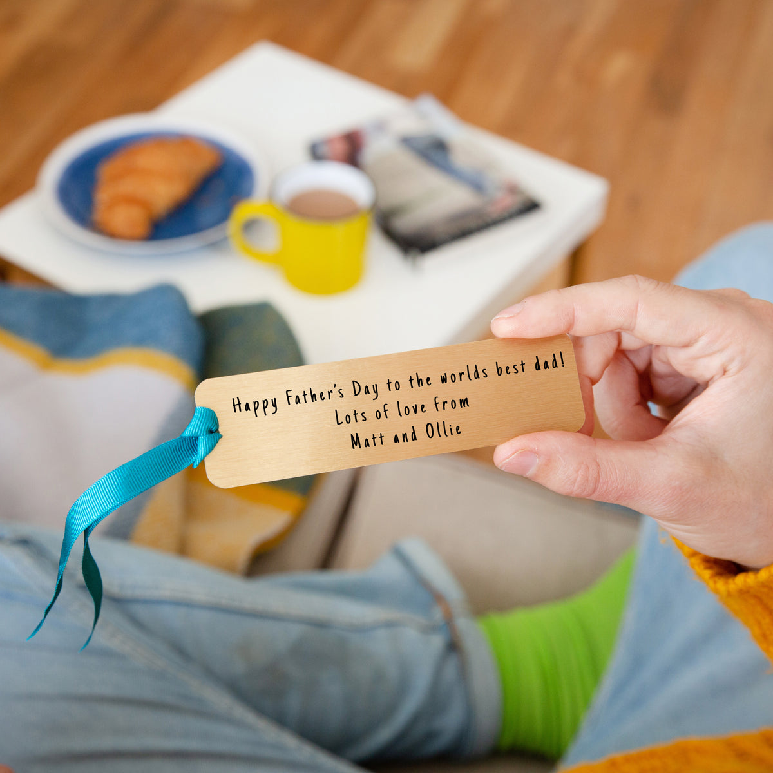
Could you tell me whether the yellow enamel mug seen at (308, 235) would fit into a gap 8 cm wide?
Options: Yes | No
=> No
I'm about to grab the croissant seen at (149, 183). How wide is it?
Options: 6.6 cm | 1.6 cm | 3.3 cm
=> 6.6 cm
Please estimate the real-world length of the blue ceramic plate seen at (178, 223), taking its longest visible dimension.
Options: 19.3 cm | 27.6 cm | 13.4 cm
=> 19.3 cm
